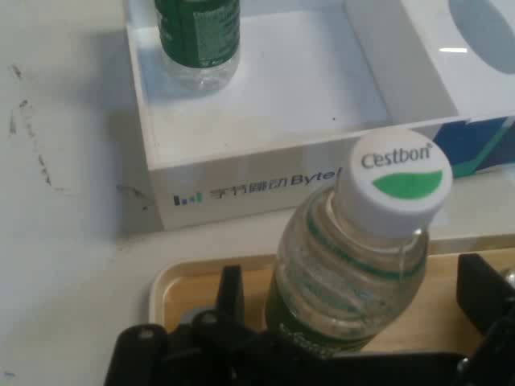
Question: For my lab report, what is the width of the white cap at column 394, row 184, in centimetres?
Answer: roughly 2.9 cm

